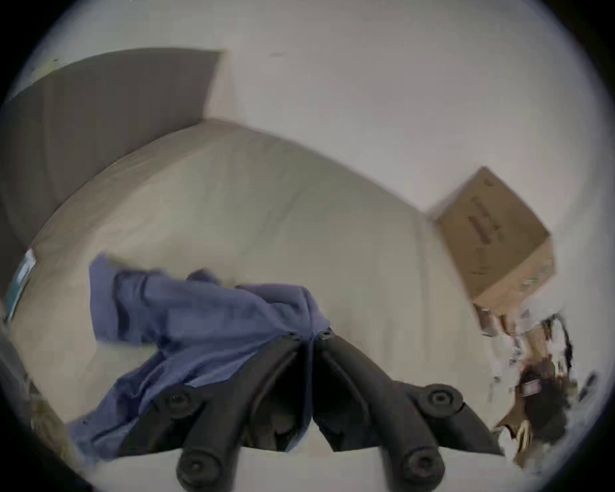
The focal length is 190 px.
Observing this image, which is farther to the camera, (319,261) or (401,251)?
(401,251)

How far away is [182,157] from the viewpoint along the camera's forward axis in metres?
0.45

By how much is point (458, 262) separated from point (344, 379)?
3.445ft

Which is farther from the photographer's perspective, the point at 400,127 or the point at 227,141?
the point at 400,127

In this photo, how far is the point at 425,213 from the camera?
99.8cm

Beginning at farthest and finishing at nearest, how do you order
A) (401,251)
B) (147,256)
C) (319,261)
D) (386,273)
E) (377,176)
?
(377,176), (401,251), (386,273), (319,261), (147,256)

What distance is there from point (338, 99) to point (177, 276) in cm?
90.0

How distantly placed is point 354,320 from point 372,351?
72 mm

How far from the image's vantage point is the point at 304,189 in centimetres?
56.9

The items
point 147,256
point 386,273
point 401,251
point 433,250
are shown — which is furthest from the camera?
point 433,250

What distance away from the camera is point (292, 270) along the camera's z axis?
36.2 centimetres

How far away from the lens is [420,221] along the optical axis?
0.85m

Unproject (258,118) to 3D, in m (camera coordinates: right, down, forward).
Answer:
(-0.246, -0.635, 0.782)

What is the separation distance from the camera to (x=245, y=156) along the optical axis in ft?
1.90

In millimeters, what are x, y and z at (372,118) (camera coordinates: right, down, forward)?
(302, -593, 715)

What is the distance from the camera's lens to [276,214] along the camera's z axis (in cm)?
44.5

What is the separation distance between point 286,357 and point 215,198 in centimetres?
41.9

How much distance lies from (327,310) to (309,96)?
877mm

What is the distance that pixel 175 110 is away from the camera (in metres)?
0.49

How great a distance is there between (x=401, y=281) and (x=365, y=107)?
2.496 ft

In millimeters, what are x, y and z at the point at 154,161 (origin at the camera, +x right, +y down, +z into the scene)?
(-455, -251, 400)

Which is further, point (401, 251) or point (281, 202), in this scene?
point (401, 251)

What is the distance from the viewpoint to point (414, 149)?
2.542 feet
